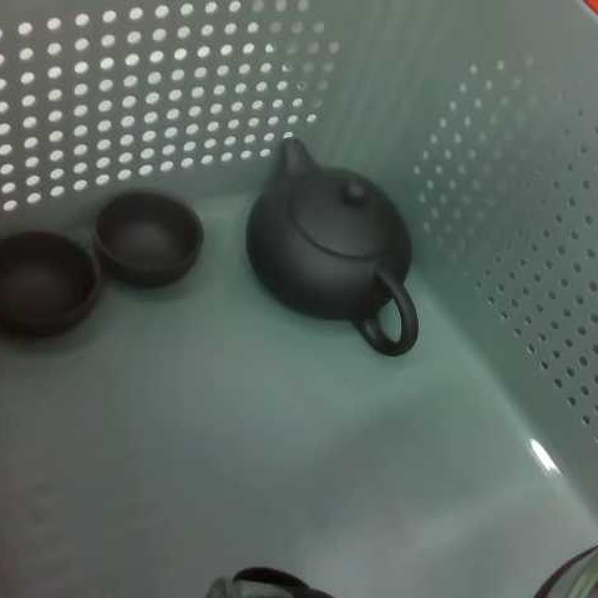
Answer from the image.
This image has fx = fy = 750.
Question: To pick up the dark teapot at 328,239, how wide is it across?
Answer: approx. 7.8 centimeters

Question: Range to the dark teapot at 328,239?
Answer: approx. 33.8 centimeters

